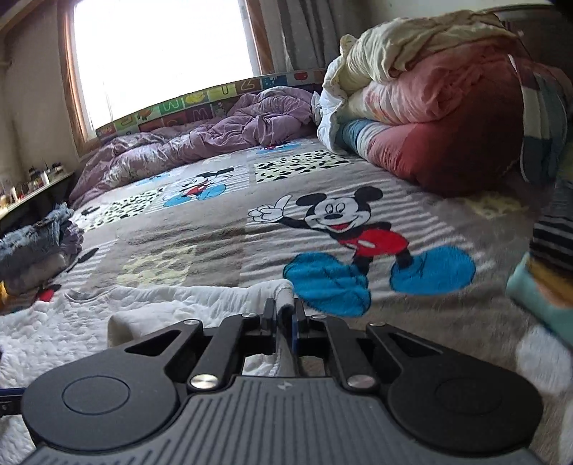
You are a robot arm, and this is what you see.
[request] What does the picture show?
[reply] A black gripper holds a white cloth over a bed with a cartoon-print cover, with piled bedding and a bright window behind.
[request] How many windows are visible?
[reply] One
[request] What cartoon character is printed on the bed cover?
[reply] Mickey Mouse
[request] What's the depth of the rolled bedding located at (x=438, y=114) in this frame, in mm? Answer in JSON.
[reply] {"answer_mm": 385}
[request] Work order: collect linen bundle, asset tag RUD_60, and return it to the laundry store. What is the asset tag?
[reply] RUD_60
